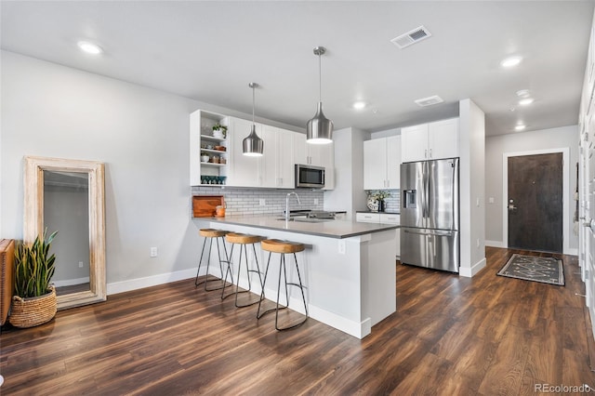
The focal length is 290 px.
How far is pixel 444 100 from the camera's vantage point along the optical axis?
13.2 feet

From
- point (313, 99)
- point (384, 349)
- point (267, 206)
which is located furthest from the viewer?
point (267, 206)

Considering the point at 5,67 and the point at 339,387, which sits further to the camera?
the point at 5,67

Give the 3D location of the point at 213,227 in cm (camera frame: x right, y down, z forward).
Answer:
(-118, 41, 401)

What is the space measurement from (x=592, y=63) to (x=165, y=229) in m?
4.57

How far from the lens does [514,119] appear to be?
4988 millimetres

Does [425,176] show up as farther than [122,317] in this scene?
Yes

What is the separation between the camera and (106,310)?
2.90 meters

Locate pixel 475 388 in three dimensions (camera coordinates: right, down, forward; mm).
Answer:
(1061, 1133, 1699)

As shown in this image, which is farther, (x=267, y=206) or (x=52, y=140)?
(x=267, y=206)

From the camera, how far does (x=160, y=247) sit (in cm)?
371

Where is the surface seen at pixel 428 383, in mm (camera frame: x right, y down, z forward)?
(800, 1136, 1746)

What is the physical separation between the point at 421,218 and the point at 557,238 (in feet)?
11.1

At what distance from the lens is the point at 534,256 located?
5352mm

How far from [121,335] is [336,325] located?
1802 mm

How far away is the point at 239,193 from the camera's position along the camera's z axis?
4574mm

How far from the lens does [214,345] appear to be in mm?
2211

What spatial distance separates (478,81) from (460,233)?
2.07 m

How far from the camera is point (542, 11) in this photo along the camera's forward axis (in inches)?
84.2

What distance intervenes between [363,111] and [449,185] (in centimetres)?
174

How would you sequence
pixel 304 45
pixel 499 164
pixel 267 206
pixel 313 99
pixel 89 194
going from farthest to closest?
pixel 499 164
pixel 267 206
pixel 313 99
pixel 89 194
pixel 304 45

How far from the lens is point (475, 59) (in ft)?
9.27

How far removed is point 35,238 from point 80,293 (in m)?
0.72
